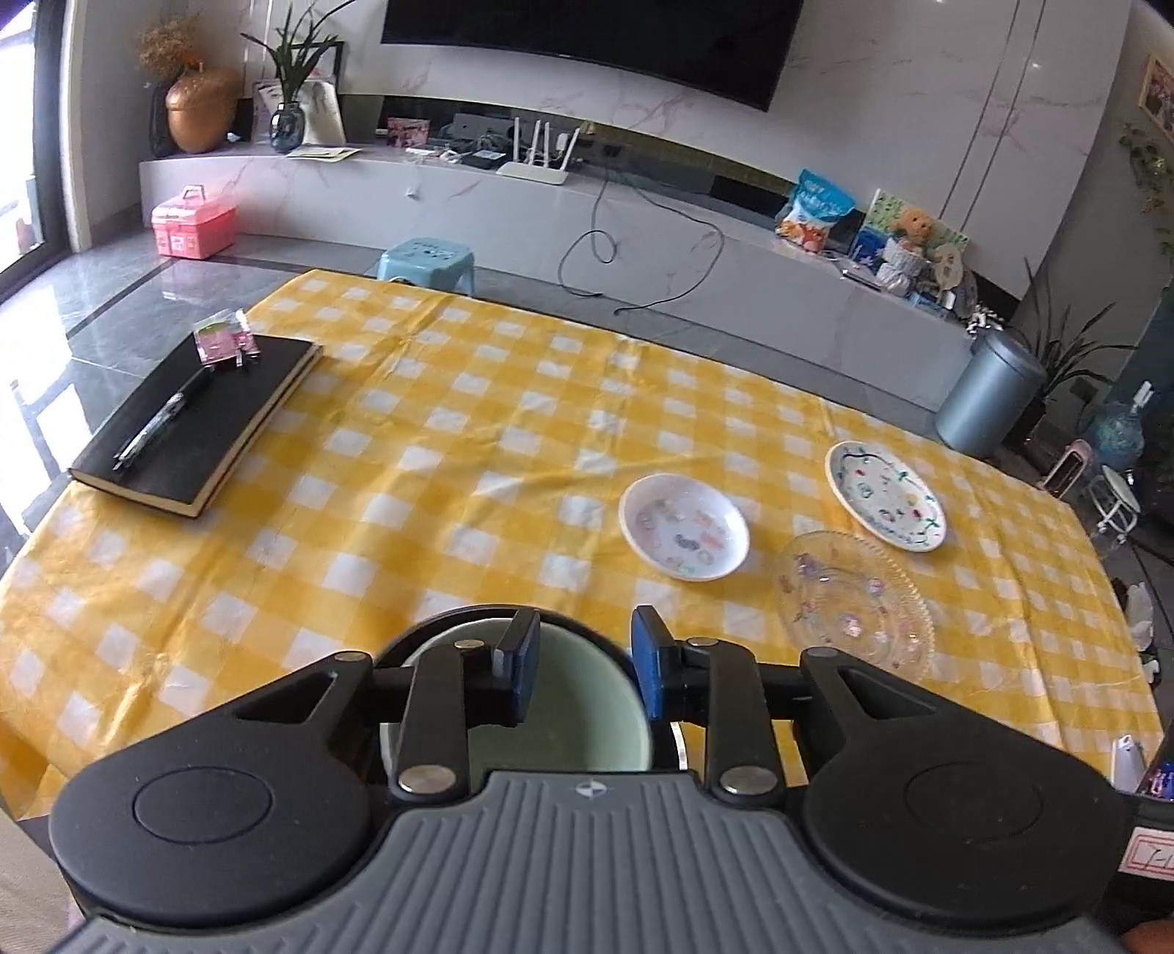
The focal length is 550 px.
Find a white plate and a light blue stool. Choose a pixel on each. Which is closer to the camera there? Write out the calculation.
White plate: at (682, 525), depth ≈ 39.3 cm
Light blue stool: at (425, 263), depth ≈ 117.7 cm
Depths: 39.3 < 117.7
Answer: white plate
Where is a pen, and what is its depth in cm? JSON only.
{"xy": [177, 402], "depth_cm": 32.7}
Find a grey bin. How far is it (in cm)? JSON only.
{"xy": [1004, 376], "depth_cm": 124.0}
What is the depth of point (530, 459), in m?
0.41
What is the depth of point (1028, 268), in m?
1.37
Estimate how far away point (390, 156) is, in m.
1.36
